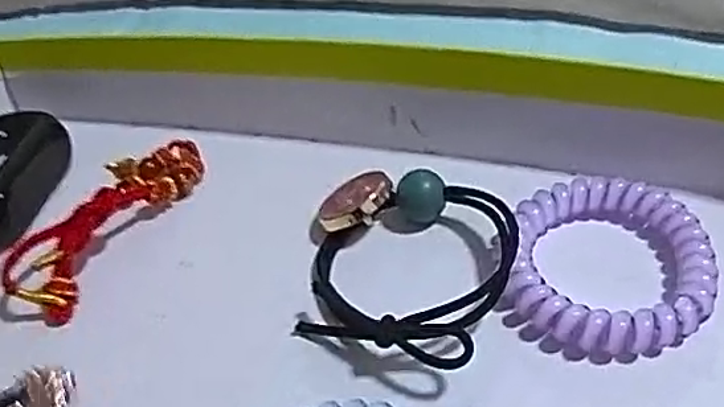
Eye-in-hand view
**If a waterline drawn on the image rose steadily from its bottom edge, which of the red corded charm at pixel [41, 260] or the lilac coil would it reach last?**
the red corded charm

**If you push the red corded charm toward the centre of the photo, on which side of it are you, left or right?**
left

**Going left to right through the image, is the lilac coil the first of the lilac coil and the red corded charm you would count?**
no

